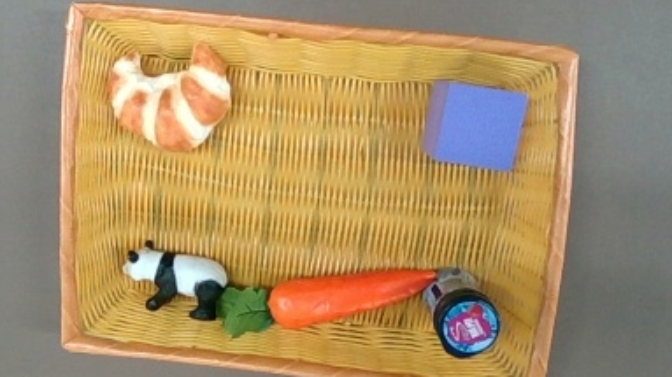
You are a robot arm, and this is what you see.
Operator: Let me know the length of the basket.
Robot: close to 0.398 m
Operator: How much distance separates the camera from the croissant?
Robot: Roughly 0.547 m.
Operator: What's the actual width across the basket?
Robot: Close to 0.277 m.
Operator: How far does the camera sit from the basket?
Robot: About 0.593 m.
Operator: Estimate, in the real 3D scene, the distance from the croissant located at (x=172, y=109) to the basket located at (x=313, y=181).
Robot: roughly 0.138 m
